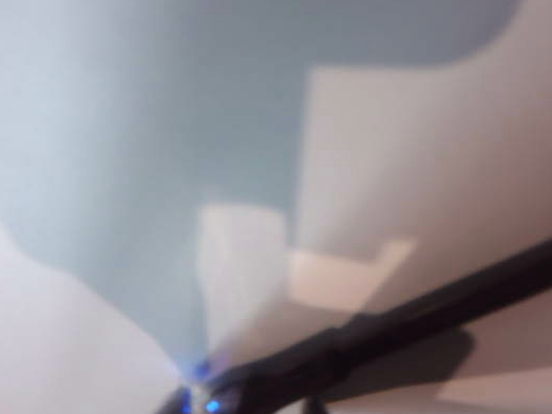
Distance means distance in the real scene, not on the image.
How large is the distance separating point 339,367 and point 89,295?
48mm

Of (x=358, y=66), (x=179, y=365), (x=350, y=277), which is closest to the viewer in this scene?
(x=358, y=66)

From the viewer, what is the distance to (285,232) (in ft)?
0.228

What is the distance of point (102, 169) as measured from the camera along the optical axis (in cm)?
6.6

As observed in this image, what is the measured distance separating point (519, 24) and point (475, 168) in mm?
17

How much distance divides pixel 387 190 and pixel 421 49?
19 mm

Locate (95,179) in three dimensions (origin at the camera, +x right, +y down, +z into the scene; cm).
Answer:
(-2.5, -0.4, 6.7)

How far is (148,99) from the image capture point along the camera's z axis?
56 millimetres

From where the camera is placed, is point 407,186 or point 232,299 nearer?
point 407,186

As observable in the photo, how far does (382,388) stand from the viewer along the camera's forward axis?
99 mm

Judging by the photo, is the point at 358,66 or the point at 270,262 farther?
the point at 270,262

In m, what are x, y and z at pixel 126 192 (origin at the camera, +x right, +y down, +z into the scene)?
(-0.021, -0.002, 0.068)

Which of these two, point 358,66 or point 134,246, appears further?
point 134,246

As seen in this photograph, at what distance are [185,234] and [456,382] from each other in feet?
0.199

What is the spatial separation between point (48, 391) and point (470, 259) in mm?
113

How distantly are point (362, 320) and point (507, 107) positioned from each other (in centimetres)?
4.5

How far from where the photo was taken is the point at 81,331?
10.1 centimetres

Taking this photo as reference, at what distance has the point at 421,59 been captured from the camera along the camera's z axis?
0.048 metres

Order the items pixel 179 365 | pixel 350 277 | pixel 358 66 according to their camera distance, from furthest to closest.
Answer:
pixel 179 365 > pixel 350 277 > pixel 358 66

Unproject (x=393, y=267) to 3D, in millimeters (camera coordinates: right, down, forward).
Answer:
(18, 9, 72)

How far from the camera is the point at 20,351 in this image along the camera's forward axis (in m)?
0.112

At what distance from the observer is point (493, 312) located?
0.249ft

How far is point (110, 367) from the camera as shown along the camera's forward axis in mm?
111
